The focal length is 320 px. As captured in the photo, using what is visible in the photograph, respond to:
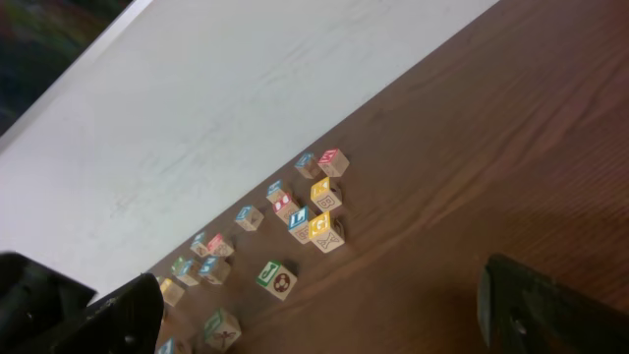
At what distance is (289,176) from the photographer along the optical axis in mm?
581

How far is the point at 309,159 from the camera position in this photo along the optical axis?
50.8 centimetres

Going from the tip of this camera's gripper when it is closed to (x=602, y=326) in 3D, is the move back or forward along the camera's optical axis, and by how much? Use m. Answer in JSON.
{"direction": "back", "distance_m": 0.038}

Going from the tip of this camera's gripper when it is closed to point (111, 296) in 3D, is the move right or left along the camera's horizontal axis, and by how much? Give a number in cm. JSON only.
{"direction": "left", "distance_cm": 5.0}

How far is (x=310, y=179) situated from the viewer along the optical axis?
51.7 centimetres

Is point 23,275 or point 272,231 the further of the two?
point 272,231

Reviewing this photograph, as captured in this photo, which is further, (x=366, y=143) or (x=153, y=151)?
(x=153, y=151)

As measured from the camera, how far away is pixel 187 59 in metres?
0.527

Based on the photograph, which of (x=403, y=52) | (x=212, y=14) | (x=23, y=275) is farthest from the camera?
(x=403, y=52)

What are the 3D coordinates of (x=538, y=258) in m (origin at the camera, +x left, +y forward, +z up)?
(-0.159, 0.222, -0.058)

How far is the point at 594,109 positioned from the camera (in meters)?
0.276

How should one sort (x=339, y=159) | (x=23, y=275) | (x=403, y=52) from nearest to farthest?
(x=23, y=275), (x=339, y=159), (x=403, y=52)

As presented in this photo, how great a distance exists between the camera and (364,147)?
19.04 inches

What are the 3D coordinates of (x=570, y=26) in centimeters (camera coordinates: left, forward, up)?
(-30.8, 37.6, 17.8)

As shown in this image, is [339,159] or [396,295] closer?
[396,295]

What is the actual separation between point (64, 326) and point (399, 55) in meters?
0.585

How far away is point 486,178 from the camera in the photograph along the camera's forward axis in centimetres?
29.8

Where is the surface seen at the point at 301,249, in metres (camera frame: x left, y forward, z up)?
(0.013, 0.404, -0.093)

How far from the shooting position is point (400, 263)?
29.4 centimetres

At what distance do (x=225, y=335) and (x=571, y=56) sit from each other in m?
0.489

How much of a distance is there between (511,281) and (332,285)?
26.2 centimetres

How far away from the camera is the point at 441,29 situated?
543 mm

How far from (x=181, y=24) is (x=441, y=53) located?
43.0 cm

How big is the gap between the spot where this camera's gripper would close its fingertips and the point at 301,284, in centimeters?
27.8

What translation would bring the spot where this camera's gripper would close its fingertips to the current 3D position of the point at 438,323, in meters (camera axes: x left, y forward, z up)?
(-0.094, 0.139, -0.074)

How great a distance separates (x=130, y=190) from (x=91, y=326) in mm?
644

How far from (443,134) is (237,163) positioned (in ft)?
1.281
